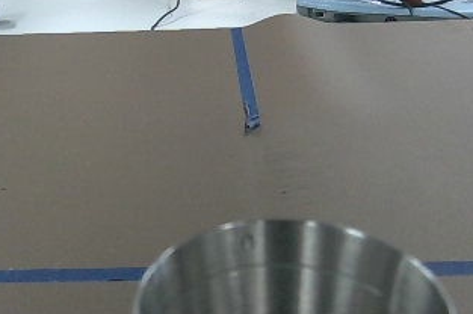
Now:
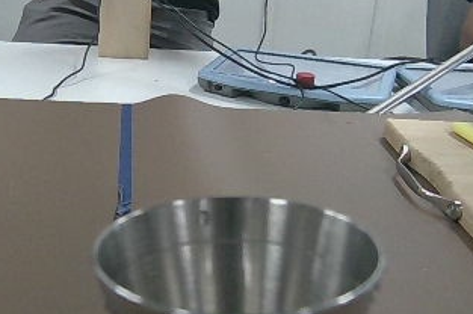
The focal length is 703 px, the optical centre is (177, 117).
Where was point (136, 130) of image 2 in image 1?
[250, 50]
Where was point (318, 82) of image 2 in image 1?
out of view
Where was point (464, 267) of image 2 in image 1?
out of view
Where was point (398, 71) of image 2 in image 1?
out of view
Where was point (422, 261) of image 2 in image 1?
out of view
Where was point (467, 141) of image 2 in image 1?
out of view
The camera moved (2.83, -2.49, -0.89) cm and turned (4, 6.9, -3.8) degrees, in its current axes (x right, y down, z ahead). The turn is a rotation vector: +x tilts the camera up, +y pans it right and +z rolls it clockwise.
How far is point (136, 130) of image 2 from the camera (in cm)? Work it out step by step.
Match in image 1: (250, 50)
Lens distortion: small
With the camera's turn undone = (250, 50) rotated by (-4, -6.9, 3.8) degrees = (168, 102)
Shift in x = 168 - 136 = 32 px
Pixels from centre = 168 - 177 = -9 px
Depth = (focal length * move right - pixels from centre * move ahead) / shift = (703 * 2.83 - (-9) * (-0.89)) / 32 = (1989.49 - 8.01) / 32 = 1981.48 / 32 = 61.9 cm
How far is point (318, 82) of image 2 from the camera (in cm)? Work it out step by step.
Match in image 1: out of view, so can't triangulate
Depth ≈ 109.3 cm
